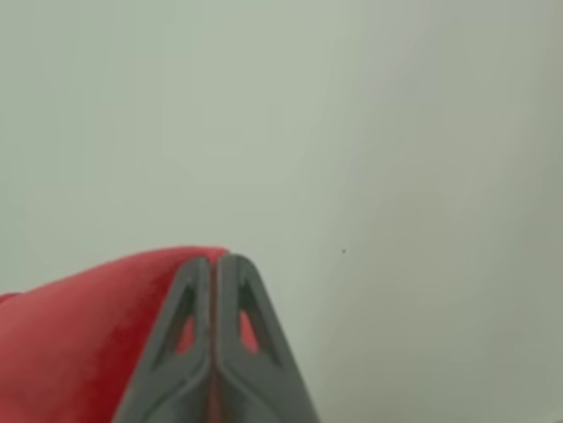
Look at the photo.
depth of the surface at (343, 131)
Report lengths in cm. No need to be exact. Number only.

71

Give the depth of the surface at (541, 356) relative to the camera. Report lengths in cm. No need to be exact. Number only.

118

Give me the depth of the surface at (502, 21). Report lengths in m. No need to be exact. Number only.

0.84

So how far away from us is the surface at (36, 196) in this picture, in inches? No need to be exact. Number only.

20

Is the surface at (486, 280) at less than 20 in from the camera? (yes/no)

no

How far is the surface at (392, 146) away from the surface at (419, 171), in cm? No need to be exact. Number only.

7

